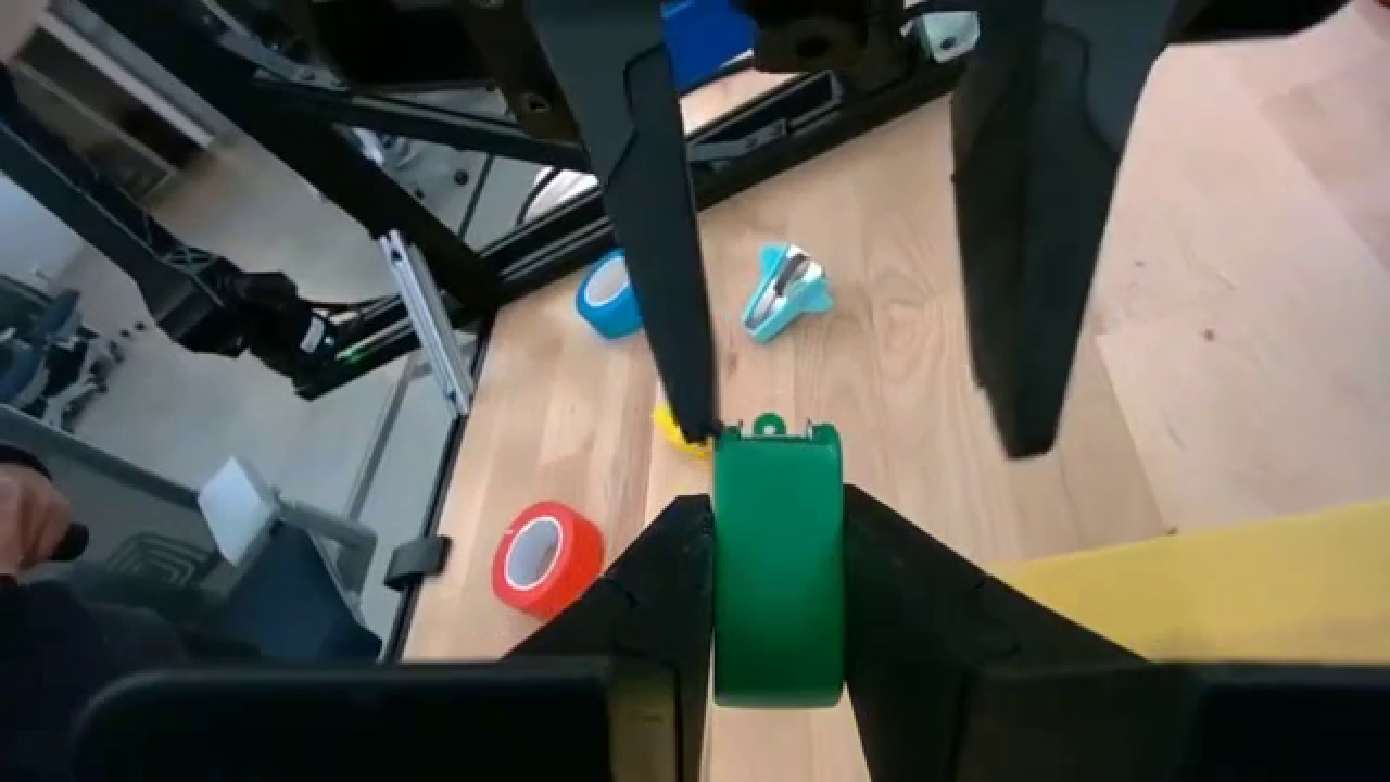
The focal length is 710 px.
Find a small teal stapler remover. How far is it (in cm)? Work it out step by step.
Pixel: (793, 285)
Opposite edges: (747, 303), (820, 265)
Size in the image = √((820 - 747)² + (303 - 265)²) = 82 px
Real size ≈ 4.9 cm
Distance from the camera = focal length × real size / size in the image = 710 × 4.9 / 82 = 42.4 cm
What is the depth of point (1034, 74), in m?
0.088
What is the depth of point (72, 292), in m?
3.772
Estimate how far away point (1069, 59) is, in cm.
8.7
